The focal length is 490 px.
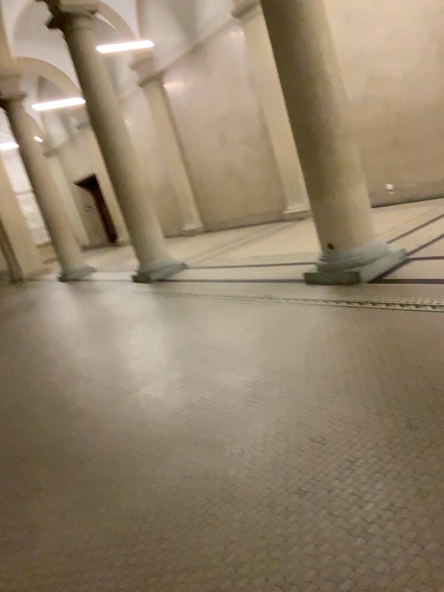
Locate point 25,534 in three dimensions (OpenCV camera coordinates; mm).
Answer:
(-850, 1065, 2145)

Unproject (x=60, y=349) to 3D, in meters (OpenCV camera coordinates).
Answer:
(-1.58, 0.59, 4.85)

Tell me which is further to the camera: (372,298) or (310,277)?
(310,277)

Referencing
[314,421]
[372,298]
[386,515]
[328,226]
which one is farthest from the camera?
[328,226]

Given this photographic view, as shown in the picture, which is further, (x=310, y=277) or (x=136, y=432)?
(x=310, y=277)

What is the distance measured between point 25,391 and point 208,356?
1.53 m

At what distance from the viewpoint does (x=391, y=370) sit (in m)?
2.67

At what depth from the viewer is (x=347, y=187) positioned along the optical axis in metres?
4.61

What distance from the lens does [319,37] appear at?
4328 millimetres

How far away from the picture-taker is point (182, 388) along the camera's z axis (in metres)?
3.22

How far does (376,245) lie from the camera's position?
487 cm

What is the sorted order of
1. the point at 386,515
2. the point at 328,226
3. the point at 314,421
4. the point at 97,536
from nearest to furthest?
the point at 386,515, the point at 97,536, the point at 314,421, the point at 328,226

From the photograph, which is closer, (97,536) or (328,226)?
(97,536)

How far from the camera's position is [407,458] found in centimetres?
194

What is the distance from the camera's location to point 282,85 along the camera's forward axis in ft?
14.4

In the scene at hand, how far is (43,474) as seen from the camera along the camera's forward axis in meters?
2.60

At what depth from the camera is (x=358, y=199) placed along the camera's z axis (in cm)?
470

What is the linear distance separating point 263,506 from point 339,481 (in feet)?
1.02

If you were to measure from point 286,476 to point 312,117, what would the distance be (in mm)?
3370

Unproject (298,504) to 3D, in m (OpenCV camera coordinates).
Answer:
(0.29, 0.81, 1.86)

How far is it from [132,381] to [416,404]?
2.03 m

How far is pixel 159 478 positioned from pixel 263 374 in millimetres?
1030

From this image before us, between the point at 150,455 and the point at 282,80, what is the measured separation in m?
3.40
